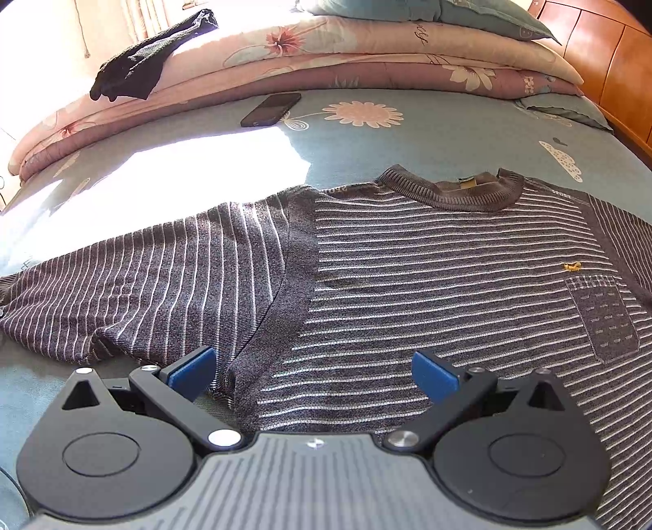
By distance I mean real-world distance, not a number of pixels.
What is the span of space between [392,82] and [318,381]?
71.4 cm

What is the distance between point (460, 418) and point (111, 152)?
786 mm

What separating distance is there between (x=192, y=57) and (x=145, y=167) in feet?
1.102

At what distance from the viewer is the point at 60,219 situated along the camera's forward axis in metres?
0.397

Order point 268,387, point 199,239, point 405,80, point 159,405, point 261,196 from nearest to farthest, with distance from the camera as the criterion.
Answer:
point 159,405, point 268,387, point 199,239, point 261,196, point 405,80

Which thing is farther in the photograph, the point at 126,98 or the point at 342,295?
the point at 126,98

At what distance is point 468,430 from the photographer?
2.11 inches

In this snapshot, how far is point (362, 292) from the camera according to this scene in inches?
10.10

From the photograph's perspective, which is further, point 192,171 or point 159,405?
point 192,171

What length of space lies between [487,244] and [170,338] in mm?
313

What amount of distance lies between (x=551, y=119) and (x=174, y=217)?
0.914 m

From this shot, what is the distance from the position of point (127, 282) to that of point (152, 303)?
0.061 meters

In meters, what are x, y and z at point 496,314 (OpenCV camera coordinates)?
(0.158, 0.030, 0.232)

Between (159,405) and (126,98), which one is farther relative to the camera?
(126,98)

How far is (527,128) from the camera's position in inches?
19.01

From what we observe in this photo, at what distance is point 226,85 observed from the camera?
60.2 centimetres

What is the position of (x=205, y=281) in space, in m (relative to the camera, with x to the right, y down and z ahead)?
(-0.102, 0.002, 0.273)

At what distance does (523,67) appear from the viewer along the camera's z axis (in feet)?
1.783

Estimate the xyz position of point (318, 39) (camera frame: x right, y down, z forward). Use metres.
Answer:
(0.008, -0.545, 0.531)

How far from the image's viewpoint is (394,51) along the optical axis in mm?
556

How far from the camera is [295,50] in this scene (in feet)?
1.807

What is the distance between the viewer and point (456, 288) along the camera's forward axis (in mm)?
253

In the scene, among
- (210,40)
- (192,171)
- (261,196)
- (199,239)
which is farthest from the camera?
(210,40)
